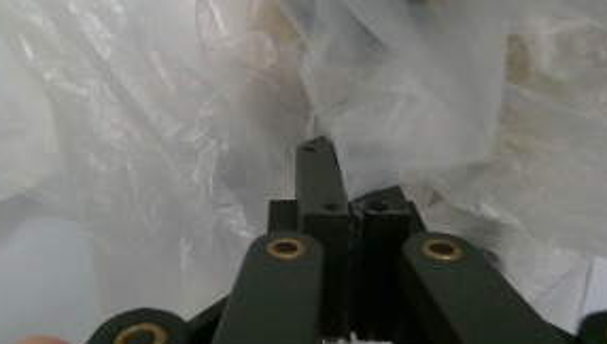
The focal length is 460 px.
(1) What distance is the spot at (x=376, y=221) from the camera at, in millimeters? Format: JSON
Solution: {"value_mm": 85}
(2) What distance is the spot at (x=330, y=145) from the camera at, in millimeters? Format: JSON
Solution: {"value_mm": 122}
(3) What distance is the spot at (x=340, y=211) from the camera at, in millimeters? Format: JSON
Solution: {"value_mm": 84}
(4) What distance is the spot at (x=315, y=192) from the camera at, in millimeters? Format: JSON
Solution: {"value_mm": 91}
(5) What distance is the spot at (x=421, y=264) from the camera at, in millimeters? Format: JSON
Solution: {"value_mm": 72}
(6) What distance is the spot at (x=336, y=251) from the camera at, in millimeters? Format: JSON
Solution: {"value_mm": 84}
